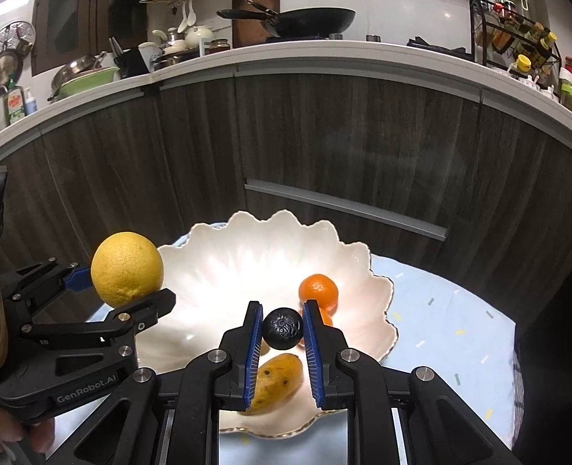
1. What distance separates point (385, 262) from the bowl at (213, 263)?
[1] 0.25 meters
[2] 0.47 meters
1
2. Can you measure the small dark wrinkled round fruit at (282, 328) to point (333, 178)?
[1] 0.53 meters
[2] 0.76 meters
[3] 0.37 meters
1
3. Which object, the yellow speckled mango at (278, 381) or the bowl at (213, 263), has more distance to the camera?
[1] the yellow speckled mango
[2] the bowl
2
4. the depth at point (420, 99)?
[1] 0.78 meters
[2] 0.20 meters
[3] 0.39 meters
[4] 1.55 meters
3
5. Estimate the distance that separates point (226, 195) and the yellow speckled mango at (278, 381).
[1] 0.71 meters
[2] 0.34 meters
1
